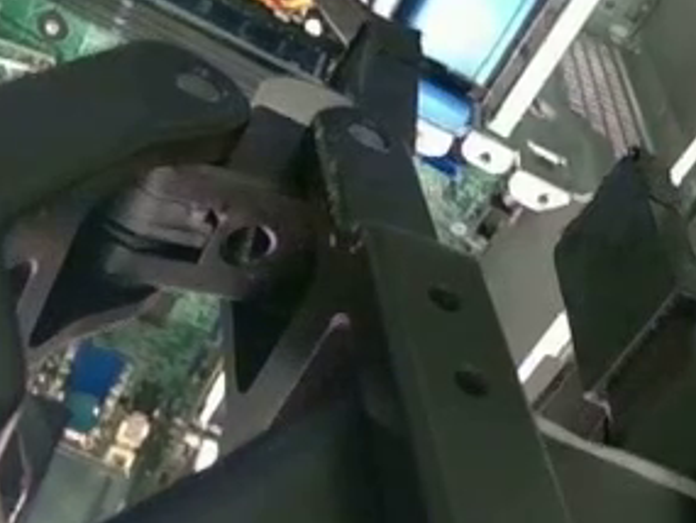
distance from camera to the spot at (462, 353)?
The camera is separated from the spot at (462, 353) by 82 millimetres.
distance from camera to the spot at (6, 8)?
The camera is separated from the spot at (6, 8) by 380 millimetres.
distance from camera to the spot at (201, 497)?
The camera is separated from the spot at (201, 497) by 69 millimetres.
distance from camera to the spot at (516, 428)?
The camera is separated from the spot at (516, 428) by 77 millimetres.
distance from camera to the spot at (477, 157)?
The camera is separated from the spot at (477, 157) by 235 millimetres.
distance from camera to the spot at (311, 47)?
The camera is separated from the spot at (311, 47) by 357 millimetres.
